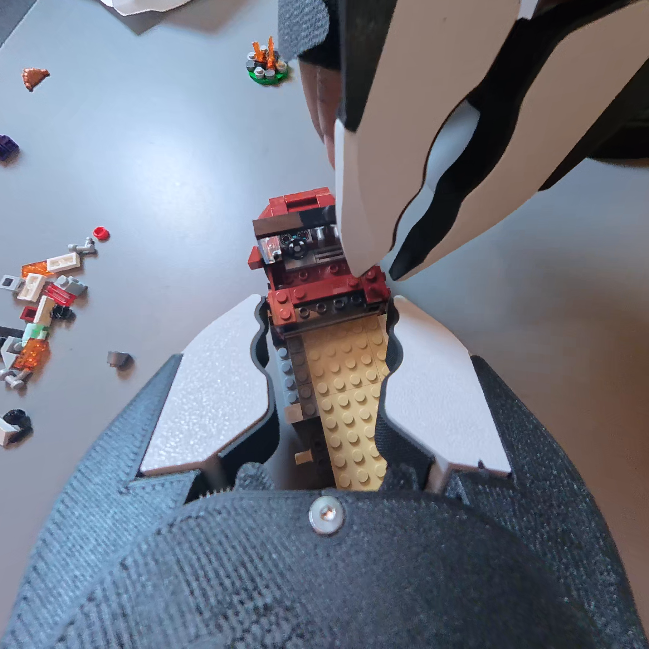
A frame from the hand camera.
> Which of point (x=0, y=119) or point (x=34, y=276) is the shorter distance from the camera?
Point (x=34, y=276).
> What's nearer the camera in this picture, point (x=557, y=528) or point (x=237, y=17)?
Point (x=557, y=528).
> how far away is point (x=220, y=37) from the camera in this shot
9.3 in.
